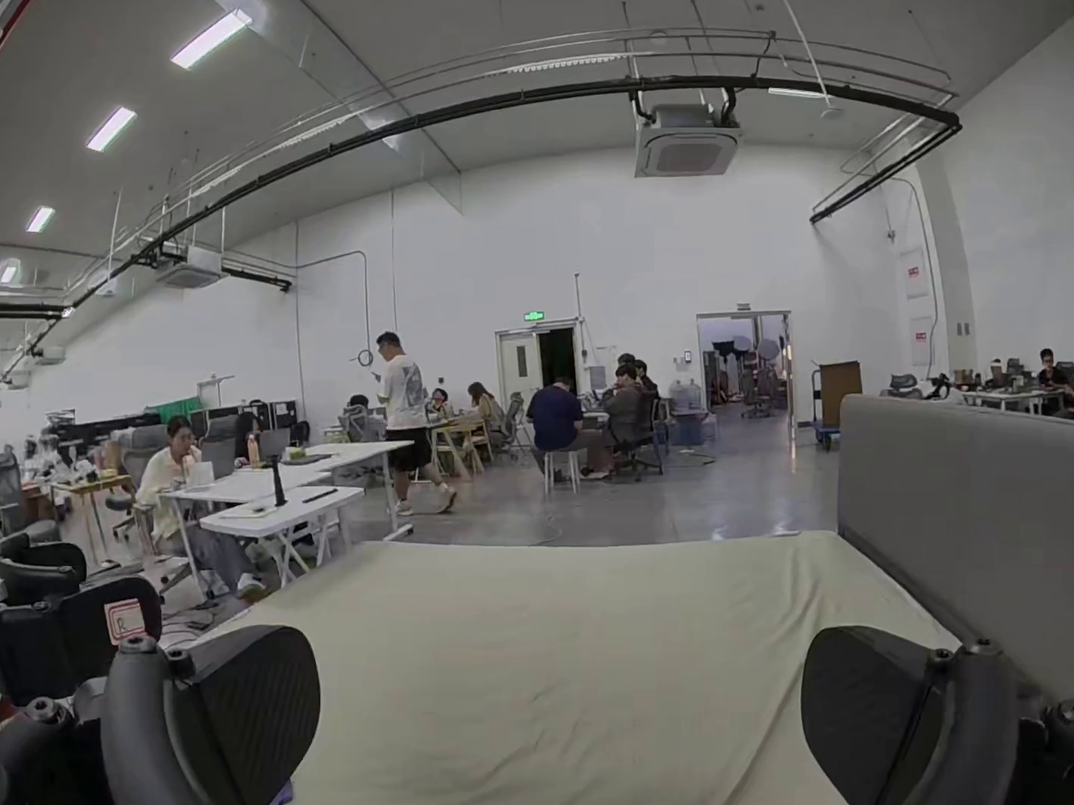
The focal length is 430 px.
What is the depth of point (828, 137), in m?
5.64
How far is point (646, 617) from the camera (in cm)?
104.8
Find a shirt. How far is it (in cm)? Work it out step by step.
Pixel: (555, 409)
Edges: (548, 386), (563, 447)
Size in the image = √((563 - 548)² + (447 - 386)²) = 63 px
Physical size ≈ 61.0 cm
Distance = focal length × physical size / size in the image = 430 × 61.0 / 63 = 416.3 cm
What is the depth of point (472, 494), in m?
4.68
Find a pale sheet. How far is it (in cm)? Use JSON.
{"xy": [551, 730], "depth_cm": 67.0}
